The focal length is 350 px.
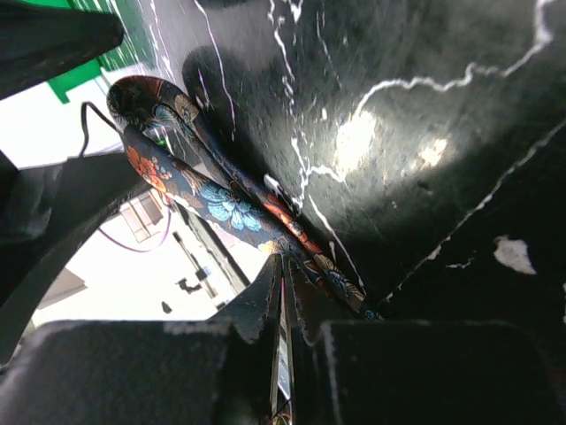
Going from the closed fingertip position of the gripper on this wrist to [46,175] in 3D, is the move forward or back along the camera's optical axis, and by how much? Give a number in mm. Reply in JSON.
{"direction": "forward", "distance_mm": 27}

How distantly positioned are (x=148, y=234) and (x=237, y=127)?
2.32m

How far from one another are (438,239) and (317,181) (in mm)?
40

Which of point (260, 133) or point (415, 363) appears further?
point (260, 133)

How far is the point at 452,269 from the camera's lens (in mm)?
69

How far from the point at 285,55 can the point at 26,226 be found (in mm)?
151

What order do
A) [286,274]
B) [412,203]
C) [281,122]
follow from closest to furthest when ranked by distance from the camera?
[412,203] → [281,122] → [286,274]

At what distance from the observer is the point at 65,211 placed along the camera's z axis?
0.540ft

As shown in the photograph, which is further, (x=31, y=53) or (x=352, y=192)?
(x=31, y=53)

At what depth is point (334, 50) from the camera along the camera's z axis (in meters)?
0.06

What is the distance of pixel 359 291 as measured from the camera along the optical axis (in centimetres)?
11.5

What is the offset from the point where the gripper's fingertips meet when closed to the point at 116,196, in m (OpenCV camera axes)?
(-0.082, -0.029, 0.021)

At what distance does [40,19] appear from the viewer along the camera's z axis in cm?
11.8

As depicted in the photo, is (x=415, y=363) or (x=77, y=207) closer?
(x=415, y=363)

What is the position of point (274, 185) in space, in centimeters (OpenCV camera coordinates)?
(-0.4, -1.1, 12.9)

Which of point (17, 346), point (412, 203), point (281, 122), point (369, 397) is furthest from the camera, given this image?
point (17, 346)

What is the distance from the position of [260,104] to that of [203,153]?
6.1 centimetres

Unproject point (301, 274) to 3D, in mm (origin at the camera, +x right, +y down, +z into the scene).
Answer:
(5, 20, 118)

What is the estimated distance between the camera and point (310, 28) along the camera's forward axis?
0.07 meters

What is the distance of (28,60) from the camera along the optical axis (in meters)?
0.11

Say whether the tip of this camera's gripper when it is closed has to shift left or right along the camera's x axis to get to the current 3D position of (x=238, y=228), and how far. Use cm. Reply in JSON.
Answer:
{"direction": "left", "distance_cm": 1.8}

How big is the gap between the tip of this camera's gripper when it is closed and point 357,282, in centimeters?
4.5

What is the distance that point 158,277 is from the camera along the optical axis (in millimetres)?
2567

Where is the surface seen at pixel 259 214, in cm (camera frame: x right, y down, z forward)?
(-1.0, -0.1, 13.5)

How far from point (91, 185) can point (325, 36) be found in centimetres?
15.3

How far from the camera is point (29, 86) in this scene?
0.11 meters

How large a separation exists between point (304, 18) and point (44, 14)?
0.11m
